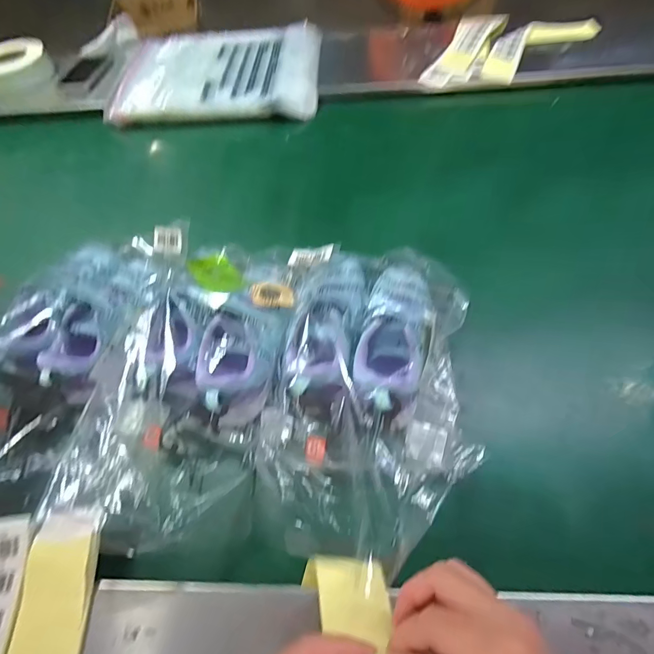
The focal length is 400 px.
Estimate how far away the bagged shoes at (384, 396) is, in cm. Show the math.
Opposite edges: (390, 252), (390, 584)
Physical size ≈ 31.6 cm
Apparent size = 584 - 252 = 332 px
Depth = focal length × physical size / apparent size = 400 × 31.6 / 332 = 38.1 cm
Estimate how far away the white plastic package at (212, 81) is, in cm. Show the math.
Opposite edges: (119, 78), (318, 73)
Physical size ≈ 40.1 cm
Apparent size = √((318 - 119)² + (78 - 73)²) = 199 px
Depth = focal length × physical size / apparent size = 400 × 40.1 / 199 = 80.6 cm
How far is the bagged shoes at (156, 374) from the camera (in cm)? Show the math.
Opposite edges: (175, 224), (132, 558)
Physical size ≈ 34.7 cm
Apparent size = √((175 - 132)² + (558 - 224)²) = 337 px
Depth = focal length × physical size / apparent size = 400 × 34.7 / 337 = 41.2 cm
